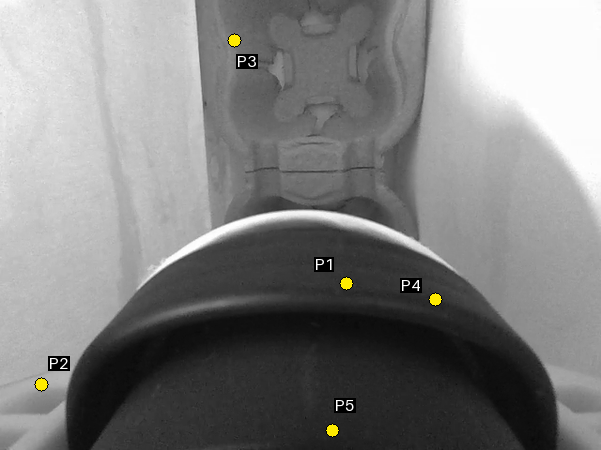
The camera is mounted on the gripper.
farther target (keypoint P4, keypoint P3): Keypoint P3
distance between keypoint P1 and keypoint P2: 63 millimeters
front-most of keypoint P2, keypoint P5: Keypoint P5
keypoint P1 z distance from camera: 56 millimeters
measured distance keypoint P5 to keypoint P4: 25 millimeters
